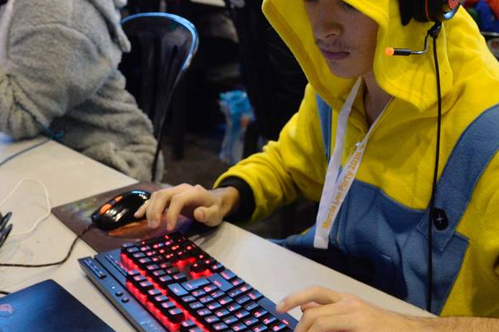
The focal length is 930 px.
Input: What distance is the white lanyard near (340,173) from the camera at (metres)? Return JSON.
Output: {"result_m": 1.30}
